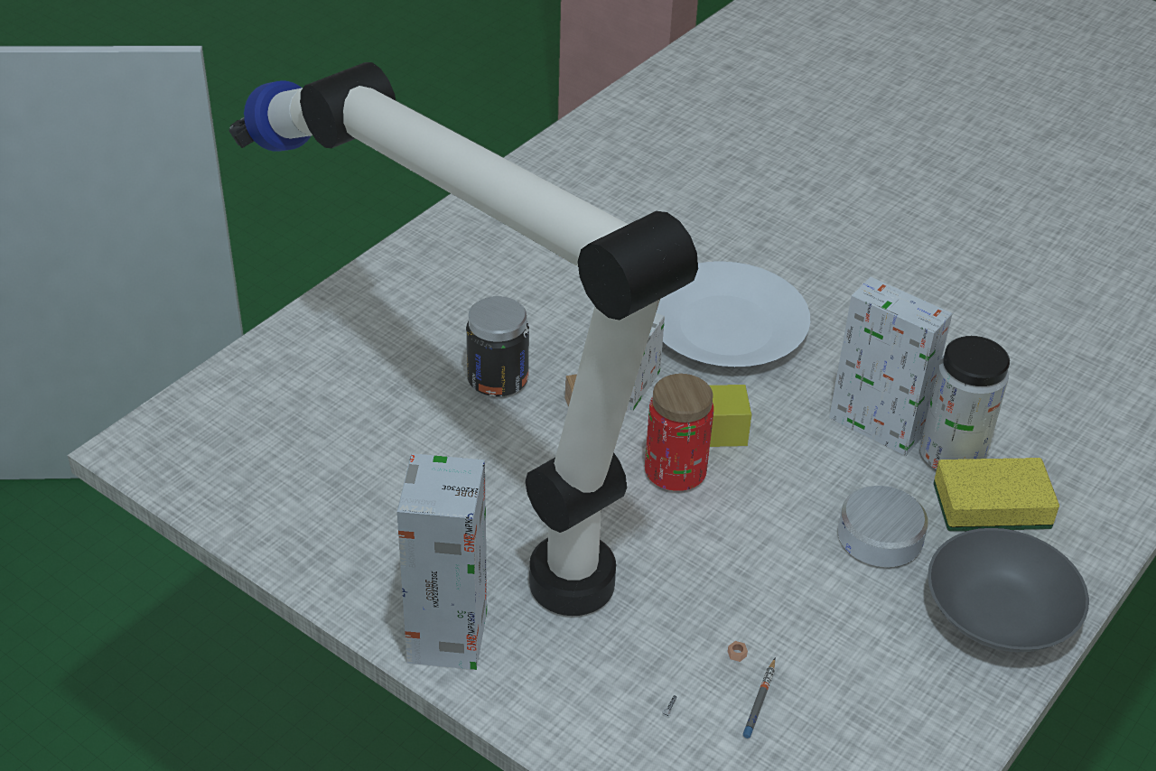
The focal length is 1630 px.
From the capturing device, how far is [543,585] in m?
1.530

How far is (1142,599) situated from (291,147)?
1551 millimetres

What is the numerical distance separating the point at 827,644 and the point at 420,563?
40.0cm

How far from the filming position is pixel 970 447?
5.458ft

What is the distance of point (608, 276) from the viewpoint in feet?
4.023

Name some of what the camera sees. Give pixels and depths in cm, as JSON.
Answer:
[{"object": "block", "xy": [731, 415], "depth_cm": 169.0}, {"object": "jar", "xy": [679, 431], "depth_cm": 160.7}]

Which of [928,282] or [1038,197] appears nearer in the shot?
[928,282]

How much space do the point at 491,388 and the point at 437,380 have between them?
0.228ft

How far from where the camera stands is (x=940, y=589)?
5.107ft

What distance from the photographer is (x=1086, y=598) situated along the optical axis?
1.529 meters

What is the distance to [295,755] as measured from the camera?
88.85 inches

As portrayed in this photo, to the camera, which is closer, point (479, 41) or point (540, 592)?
point (540, 592)

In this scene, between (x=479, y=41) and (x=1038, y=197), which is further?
(x=479, y=41)

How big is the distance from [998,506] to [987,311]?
1.154ft

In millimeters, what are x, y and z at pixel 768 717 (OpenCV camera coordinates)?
(170, 298, 1465)

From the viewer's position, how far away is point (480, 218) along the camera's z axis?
2.006 m

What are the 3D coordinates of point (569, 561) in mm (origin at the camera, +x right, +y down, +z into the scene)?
(-8, 163, 1514)

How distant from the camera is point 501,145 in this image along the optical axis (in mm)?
3373
